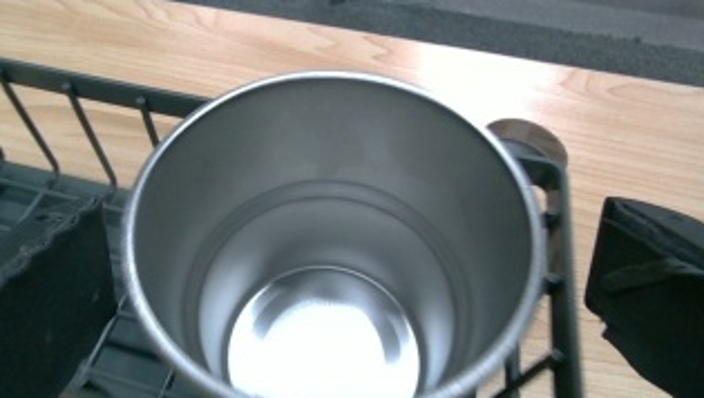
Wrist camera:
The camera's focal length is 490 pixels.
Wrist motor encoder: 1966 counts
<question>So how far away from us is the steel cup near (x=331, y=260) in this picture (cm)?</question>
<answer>About 14 centimetres</answer>
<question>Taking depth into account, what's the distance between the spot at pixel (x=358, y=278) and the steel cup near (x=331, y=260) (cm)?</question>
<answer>About 1 centimetre</answer>
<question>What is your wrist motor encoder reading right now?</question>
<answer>My wrist motor encoder reads 1966 counts.</answer>
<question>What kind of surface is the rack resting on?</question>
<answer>It is resting on a light surface with a wood-grain look.</answer>
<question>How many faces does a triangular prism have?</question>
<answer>A triangular prism has five faces.</answer>
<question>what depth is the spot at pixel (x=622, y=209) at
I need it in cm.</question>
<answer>About 8 centimetres</answer>
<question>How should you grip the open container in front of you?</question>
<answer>Close your fingers gently on opposite sides of it and keep it level as you lift.</answer>
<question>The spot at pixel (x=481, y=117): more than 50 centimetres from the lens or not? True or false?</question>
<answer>False</answer>
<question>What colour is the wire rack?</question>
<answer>The wire rack is dark grey, close to black.</answer>
